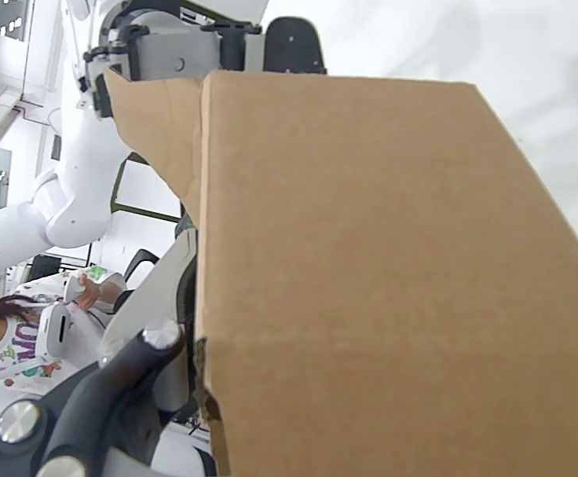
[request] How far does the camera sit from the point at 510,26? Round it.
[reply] Approximately 0.26m
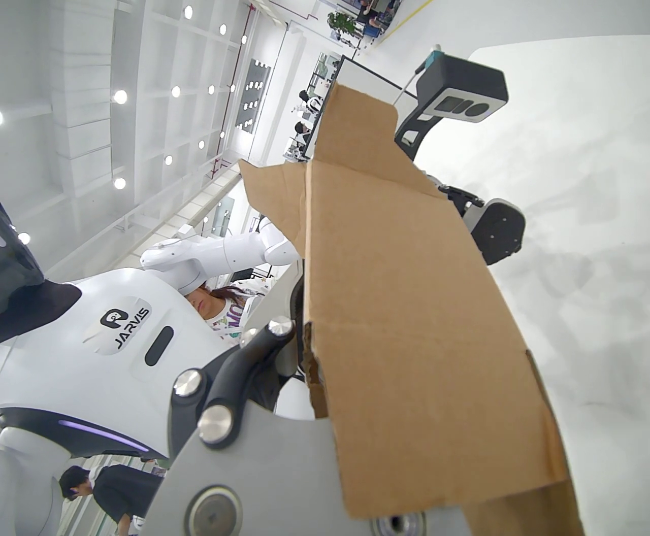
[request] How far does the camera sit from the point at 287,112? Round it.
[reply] Approximately 5.74m
